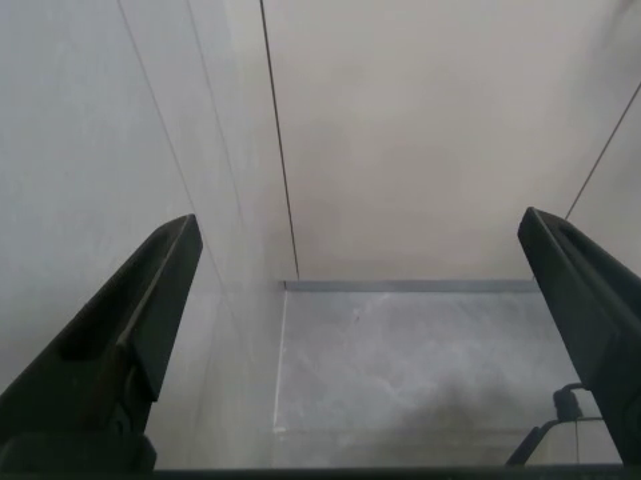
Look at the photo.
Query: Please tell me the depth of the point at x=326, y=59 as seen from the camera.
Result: 415 millimeters
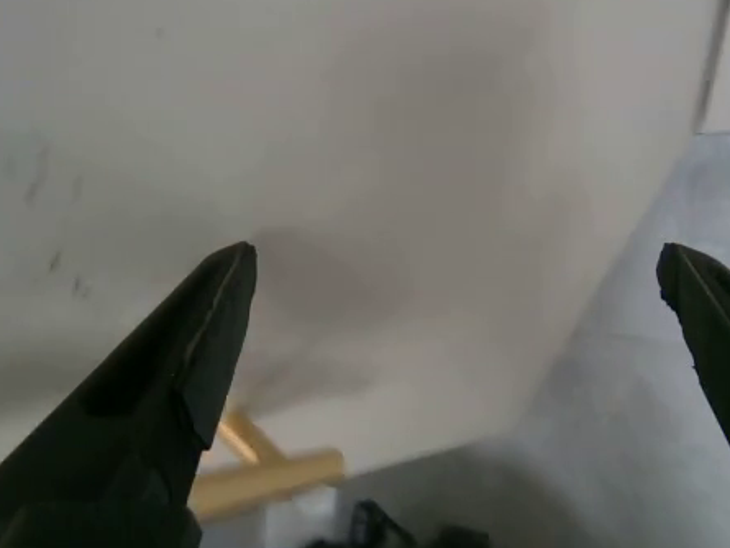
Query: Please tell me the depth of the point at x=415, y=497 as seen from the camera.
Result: 712 millimeters
